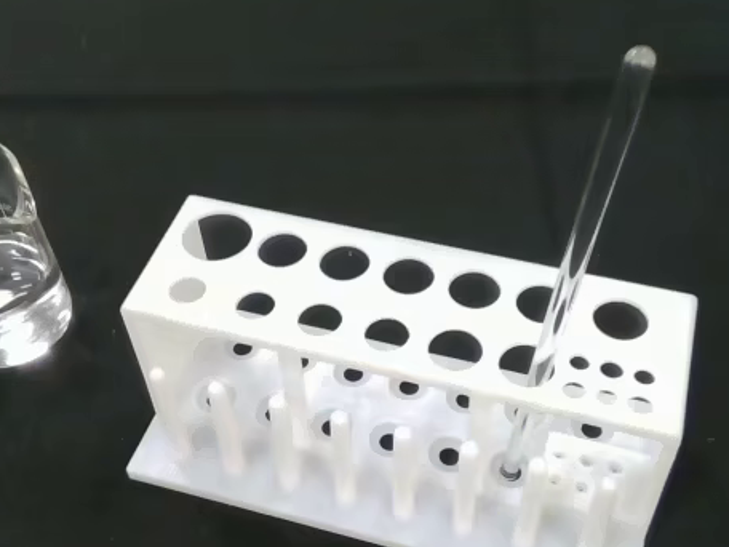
Estimate depth: the surface at (352, 15). Tell me briefly.
It's about 0.691 meters away.

What's the z-distance of the surface at (395, 19) from the camera? Tell me briefly.
Depth: 0.686 meters.

Okay, the surface at (93, 346) versus the surface at (334, 37): which one's closer to the camera? Tell me briefly.
The surface at (93, 346), I think.

distance camera the surface at (728, 527)
Tell me briefly.
The camera is 0.425 meters from the surface at (728, 527).

Where along the depth axis is the surface at (358, 272), counting from the camera? Tell me briefly.
Around 0.434 meters.

